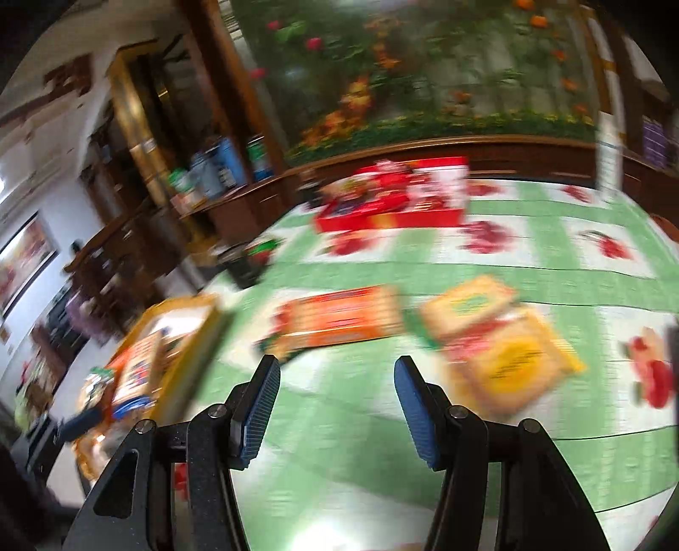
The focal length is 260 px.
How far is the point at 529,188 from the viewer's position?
36.5 centimetres

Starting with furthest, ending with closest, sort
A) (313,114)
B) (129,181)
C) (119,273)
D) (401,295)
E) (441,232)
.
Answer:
(129,181), (313,114), (119,273), (441,232), (401,295)

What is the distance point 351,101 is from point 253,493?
1367 millimetres

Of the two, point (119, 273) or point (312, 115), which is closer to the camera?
point (119, 273)

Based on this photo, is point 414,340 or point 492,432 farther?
point 414,340

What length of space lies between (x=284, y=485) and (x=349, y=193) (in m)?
0.477

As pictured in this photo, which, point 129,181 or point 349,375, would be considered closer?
point 349,375

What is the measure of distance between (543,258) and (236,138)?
1.662m

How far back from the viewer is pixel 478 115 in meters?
0.828

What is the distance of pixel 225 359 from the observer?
291mm

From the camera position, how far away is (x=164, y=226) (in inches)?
126.65

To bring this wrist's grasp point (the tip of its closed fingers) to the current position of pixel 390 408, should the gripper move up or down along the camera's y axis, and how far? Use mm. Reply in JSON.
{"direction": "down", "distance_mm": 53}

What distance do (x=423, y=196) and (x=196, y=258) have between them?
7.649ft

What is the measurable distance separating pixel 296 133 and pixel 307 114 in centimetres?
14.1

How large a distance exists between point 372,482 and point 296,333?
150 millimetres

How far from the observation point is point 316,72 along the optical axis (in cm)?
95.6

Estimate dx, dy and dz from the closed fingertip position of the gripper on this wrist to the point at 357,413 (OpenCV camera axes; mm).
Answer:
(16, 59, 60)

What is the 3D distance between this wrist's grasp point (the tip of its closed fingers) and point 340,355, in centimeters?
11.5

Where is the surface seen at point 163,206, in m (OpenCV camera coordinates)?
(-1.573, -0.793, 1.915)

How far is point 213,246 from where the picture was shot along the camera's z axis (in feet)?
6.746

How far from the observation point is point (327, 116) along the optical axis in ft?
3.636

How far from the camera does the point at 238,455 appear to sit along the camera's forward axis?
0.061 metres

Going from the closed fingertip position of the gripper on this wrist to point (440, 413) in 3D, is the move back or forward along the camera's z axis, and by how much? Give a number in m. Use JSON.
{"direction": "back", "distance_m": 0.056}

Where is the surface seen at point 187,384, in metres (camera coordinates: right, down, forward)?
(-0.173, 0.107, 0.256)

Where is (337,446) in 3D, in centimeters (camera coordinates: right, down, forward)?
(0.2, 11.6, 17.2)

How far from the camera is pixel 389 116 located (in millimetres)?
1026

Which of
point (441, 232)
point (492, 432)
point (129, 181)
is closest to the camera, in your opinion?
point (492, 432)
